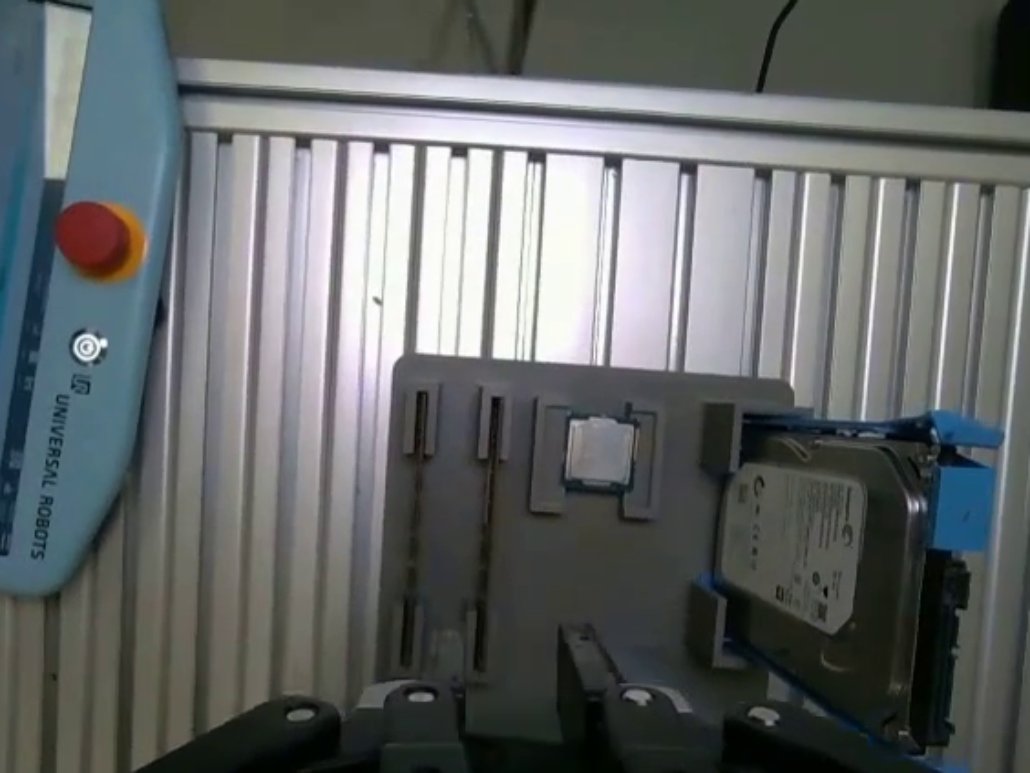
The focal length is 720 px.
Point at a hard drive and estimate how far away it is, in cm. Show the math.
Pixel: (815, 547)
Edge pixels: (820, 704), (872, 425)
Apparent size = √((872 − 820)² + (704 − 425)²) = 284 px
Real size ≈ 10.5 cm
Distance = focal length × real size / apparent size = 720 × 10.5 / 284 = 26.6 cm
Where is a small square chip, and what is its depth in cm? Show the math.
Pixel: (599, 454)
Edge pixels: (596, 489), (602, 418)
Apparent size = √((602 − 596)² + (489 − 418)²) = 71 px
Real size ≈ 3.5 cm
Distance = focal length × real size / apparent size = 720 × 3.5 / 71 = 35.5 cm
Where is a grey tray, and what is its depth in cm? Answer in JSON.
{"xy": [605, 585], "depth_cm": 36.9}
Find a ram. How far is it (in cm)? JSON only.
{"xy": [484, 554], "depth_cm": 36.3}
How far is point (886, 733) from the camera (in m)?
0.234
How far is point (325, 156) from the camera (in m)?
0.362
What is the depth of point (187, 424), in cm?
36.7
